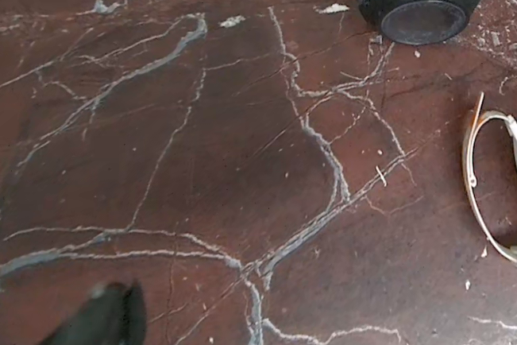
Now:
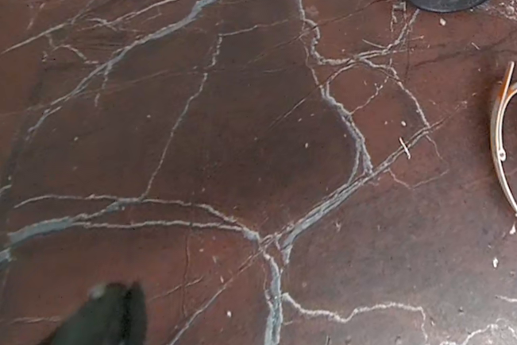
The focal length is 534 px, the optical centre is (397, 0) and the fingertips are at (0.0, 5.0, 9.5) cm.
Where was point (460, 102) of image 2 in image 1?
[434, 130]
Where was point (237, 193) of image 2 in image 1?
[219, 222]
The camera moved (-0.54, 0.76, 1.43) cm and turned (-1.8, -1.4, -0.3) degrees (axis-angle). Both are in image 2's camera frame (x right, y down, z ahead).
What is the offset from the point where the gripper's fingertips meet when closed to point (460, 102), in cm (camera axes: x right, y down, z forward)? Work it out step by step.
Same point in image 1: (434, 130)
Lens distortion: small
Corrected for the turn = (434, 130) rotated by (1.8, 1.4, 0.3) degrees = (446, 113)
Parallax in x = 446 - 460 = -14 px
Pixels from centre = 446 - 397 = 49 px
Depth = (focal length * move right - pixels from centre * move ahead) / parallax = (534 * (-0.54) - 49 * 1.43) / (-14) = (-288.36 - 70.07) / (-14) = -358.43 / (-14) = 25.6 cm
Right of the camera: about 3.0 cm
Down from the camera: about 4.6 cm
Offset = (right, down, depth) - fingertips = (3.0, 4.6, 25.6) - (0.0, 5.0, 9.5) = (3.0, -0.4, 16.1) cm
Is that point where the fingertips would close? no
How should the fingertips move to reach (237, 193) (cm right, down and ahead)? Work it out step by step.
Same point in image 1: (219, 222)
Lens distortion: small
Corrected for the turn = (219, 222) rotated by (1.8, 1.4, 0.3) degrees = (234, 200)
Parallax in y = 200 - 193 = 7 px, too small to triangulate
Estimated depth: about 22.2 cm
Right of the camera: about -6.7 cm
Down from the camera: about 7.5 cm
Offset = (right, down, depth) - fingertips = (-6.7, 7.5, 22.2) - (0.0, 5.0, 9.5) = (-6.7, 2.5, 12.7) cm
Is that point where the fingertips would close? no
